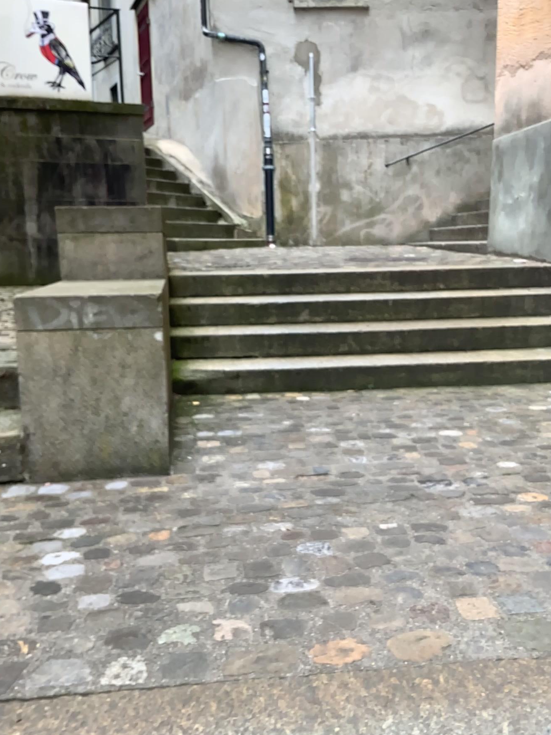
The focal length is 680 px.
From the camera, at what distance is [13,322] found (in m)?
2.34

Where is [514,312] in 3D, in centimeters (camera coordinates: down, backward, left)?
(-35, -434, -154)

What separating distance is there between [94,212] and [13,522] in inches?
67.6

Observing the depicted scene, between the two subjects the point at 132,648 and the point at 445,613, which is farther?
the point at 445,613

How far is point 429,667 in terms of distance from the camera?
134cm

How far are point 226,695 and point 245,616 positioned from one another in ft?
0.85

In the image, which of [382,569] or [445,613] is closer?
[445,613]

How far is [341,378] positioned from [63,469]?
1844 millimetres

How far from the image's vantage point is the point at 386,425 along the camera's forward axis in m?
3.04

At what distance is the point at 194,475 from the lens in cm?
244

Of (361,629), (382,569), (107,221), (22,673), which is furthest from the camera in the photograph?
(107,221)

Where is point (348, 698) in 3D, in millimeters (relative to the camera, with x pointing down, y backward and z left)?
(614, -1257, -135)

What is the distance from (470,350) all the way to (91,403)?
2.47 m

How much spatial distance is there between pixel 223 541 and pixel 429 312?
2.86 metres

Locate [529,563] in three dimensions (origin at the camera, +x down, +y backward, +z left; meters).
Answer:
(0.51, -1.74, -0.66)

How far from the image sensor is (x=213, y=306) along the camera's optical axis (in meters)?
4.27

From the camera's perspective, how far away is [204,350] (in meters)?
3.95

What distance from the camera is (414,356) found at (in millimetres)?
3997

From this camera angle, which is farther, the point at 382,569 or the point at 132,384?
the point at 132,384

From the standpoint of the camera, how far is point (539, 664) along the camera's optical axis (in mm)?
1346

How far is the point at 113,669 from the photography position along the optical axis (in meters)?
1.35

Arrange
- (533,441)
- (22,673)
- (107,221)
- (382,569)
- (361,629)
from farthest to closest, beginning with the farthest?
(107,221)
(533,441)
(382,569)
(361,629)
(22,673)

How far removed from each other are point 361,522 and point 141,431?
0.88m
